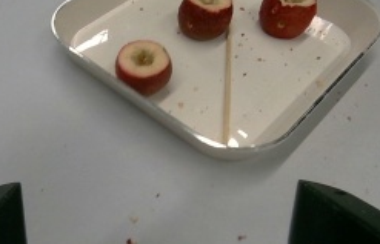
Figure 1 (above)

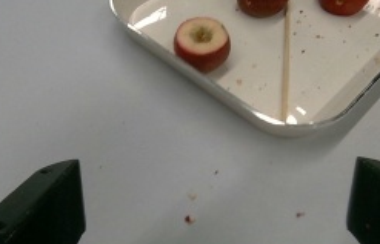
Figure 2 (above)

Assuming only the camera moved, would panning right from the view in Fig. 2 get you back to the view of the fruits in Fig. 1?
yes
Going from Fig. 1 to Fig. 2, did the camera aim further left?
yes
